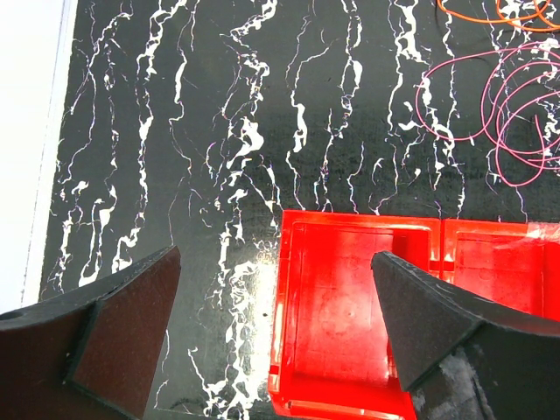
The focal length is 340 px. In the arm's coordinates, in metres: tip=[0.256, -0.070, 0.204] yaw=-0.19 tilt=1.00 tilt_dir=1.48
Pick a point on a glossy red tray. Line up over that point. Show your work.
Glossy red tray: pixel (333, 371)
Where the gripper would land: (308, 256)
Error right in the image ≈ 0.024 m
Error up in the image ≈ -0.108 m
Image right, in the arm's axes = (cos(yaw), sin(yaw)) = (cos(-0.19), sin(-0.19)) = (0.982, -0.189)
Image up, in the arm's axes = (-sin(yaw), cos(yaw)) = (0.189, 0.982)
Move = error right × image right + error up × image up = 0.024 × (0.982, -0.189) + (-0.108) × (0.189, 0.982) = (0.003, -0.111) m
Goal = tip + move = (0.256, -0.070) + (0.003, -0.111) = (0.259, -0.181) m
Length of the move = √(0.003² + (-0.111)²) = 0.111 m
Lined up to begin with (within 0.02 m)? 0.111 ≥ 0.02, so no
